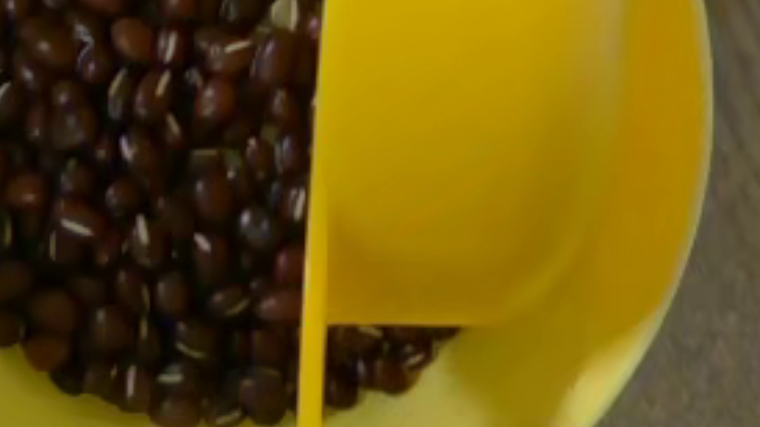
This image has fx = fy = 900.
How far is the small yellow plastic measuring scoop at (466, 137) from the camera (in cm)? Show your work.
Physical span ~ 3.3 cm
Opposite edges: (317, 124), (610, 150)
Apparent span = sqrt((610 - 317)**2 + (150 - 124)**2) = 294 px
Depth = focal length * physical span / apparent span = 900 * 3.3 / 294 = 10.1 cm
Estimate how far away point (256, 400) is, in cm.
13.5
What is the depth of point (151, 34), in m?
0.140
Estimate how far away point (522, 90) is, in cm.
9.6
